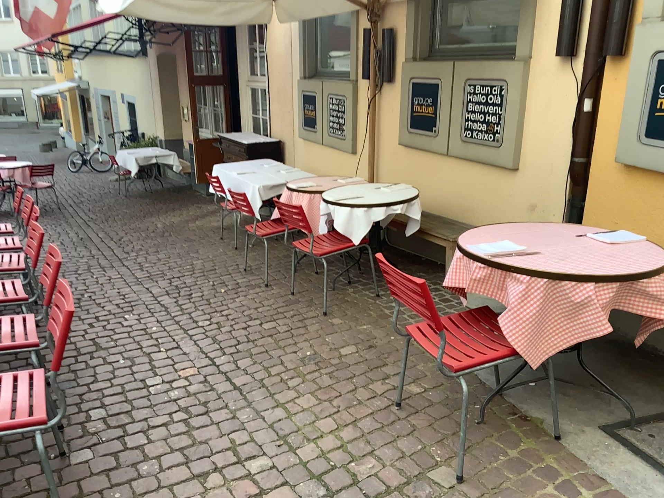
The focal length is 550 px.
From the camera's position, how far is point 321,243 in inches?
153

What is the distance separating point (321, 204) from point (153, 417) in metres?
1.92

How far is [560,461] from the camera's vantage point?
81.2 inches

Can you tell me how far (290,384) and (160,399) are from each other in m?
0.64

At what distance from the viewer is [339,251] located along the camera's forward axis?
3.87 metres

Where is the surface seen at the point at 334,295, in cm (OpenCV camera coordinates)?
(6, 34, 406)

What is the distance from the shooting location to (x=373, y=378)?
9.20ft

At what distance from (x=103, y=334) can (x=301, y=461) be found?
6.28 feet

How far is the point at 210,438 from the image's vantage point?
7.79 feet

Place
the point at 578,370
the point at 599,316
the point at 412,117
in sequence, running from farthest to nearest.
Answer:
1. the point at 412,117
2. the point at 578,370
3. the point at 599,316

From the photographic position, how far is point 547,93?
3.45 meters

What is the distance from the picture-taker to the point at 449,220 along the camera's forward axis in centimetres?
459

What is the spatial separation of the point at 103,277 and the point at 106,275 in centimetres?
8

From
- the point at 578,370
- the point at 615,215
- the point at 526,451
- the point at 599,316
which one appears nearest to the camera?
the point at 599,316

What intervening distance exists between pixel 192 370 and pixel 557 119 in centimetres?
264

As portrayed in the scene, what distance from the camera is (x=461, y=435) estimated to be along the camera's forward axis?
2.27m

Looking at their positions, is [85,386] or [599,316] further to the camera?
[85,386]

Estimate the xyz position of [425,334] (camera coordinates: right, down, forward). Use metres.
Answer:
(0.40, 0.34, 2.21)

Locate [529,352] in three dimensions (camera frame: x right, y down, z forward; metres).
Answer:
(0.74, 0.38, 2.02)

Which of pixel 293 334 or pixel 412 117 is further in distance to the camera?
pixel 412 117

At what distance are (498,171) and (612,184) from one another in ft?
3.08

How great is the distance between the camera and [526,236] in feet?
8.00

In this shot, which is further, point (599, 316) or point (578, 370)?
point (578, 370)
